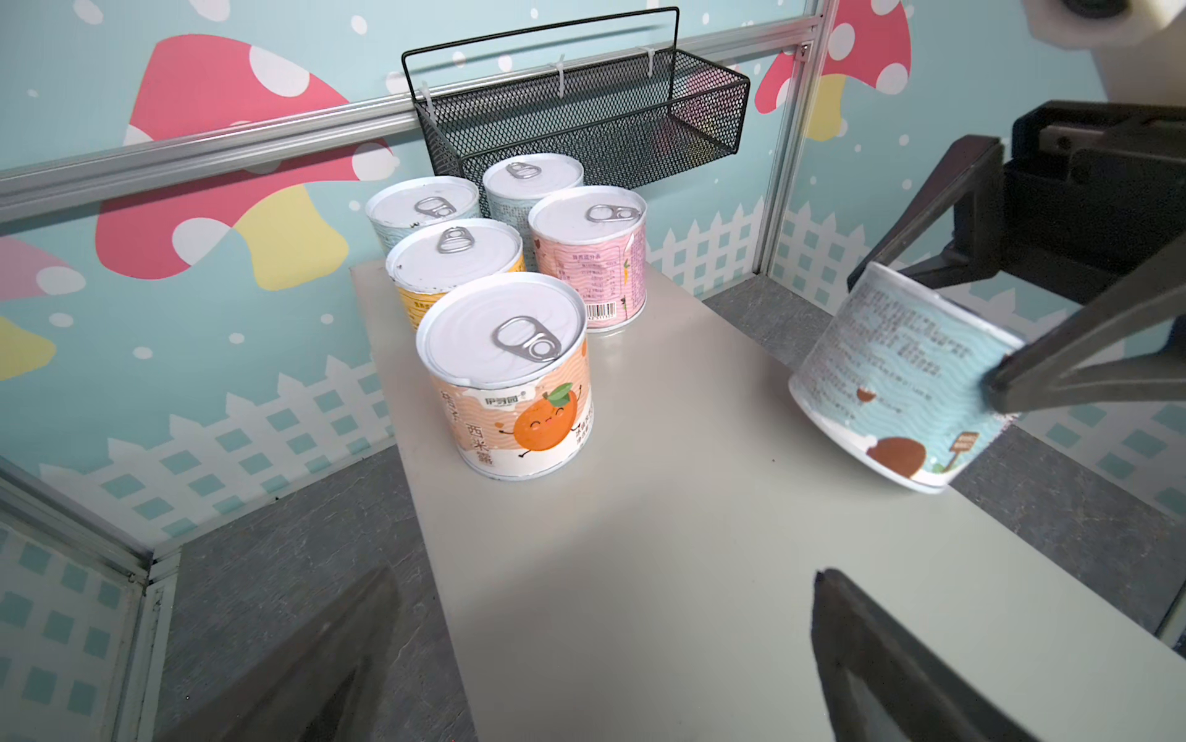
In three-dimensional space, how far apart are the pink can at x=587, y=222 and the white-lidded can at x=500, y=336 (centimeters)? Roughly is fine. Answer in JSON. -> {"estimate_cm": 11}
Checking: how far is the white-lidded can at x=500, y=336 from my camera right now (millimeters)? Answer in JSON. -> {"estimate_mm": 182}
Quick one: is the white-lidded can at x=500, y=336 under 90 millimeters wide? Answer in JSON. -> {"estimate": true}
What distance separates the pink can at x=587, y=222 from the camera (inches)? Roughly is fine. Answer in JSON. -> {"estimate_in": 10}
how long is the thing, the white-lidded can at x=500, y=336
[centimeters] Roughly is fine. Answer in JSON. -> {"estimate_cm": 10}
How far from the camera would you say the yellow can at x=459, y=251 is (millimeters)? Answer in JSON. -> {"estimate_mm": 238}
